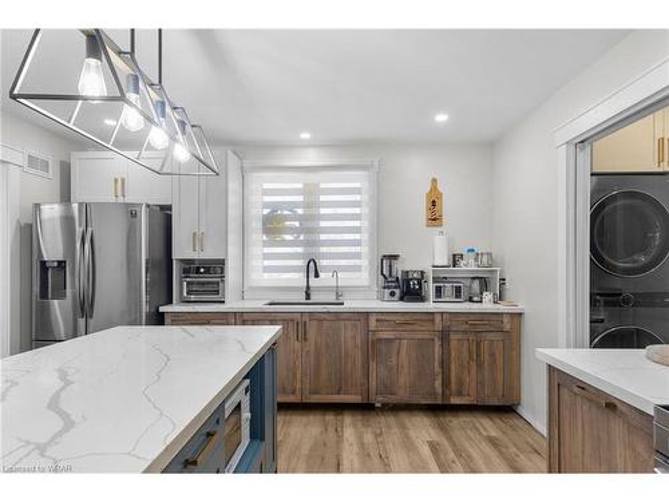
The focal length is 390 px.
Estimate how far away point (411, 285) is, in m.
3.732
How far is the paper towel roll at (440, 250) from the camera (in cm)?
377.7
